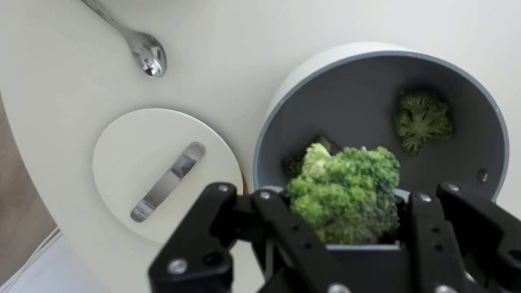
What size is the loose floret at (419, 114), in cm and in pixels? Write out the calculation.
Real span ≈ 5.8 cm
Opposite edges: (411, 92), (429, 140)
Apparent span = √((429 − 411)² + (140 − 92)²) = 51 px
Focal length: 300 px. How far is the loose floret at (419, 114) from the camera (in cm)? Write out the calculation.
Distance from the camera = focal length × real span / apparent span = 300 × 5.8 / 51 = 34.1 cm
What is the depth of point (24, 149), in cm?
40.9
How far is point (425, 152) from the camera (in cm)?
34.1
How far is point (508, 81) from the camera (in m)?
0.317
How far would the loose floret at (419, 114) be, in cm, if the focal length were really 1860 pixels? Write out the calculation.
Distance from the camera = focal length × real span / apparent span = 1860 × 5.8 / 51 = 211.5 cm
